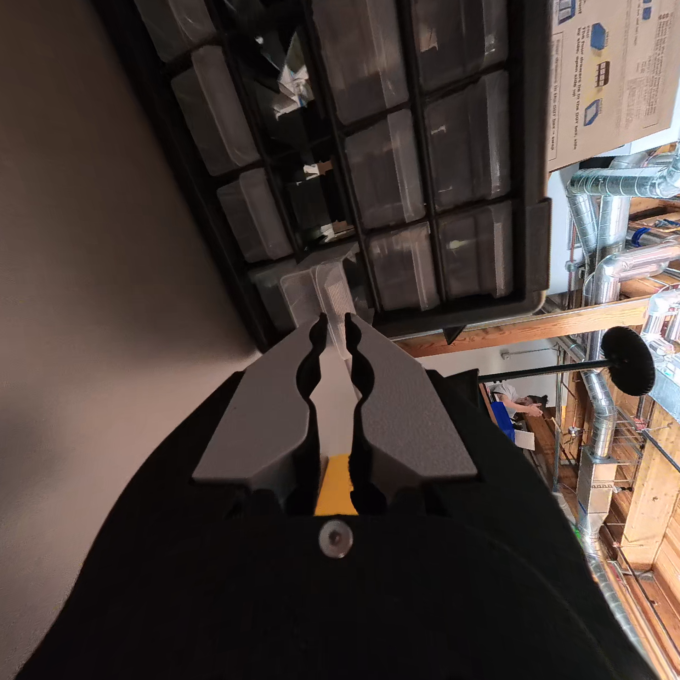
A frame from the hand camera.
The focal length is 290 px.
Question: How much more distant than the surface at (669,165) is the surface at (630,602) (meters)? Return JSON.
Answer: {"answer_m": 2.09}

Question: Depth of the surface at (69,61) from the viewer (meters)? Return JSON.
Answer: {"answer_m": 0.14}

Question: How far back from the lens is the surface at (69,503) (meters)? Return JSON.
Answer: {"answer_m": 0.11}

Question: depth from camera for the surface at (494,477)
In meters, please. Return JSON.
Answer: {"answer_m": 0.06}

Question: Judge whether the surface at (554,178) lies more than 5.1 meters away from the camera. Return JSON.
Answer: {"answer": false}

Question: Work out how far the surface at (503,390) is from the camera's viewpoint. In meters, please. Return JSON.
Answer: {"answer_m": 2.61}

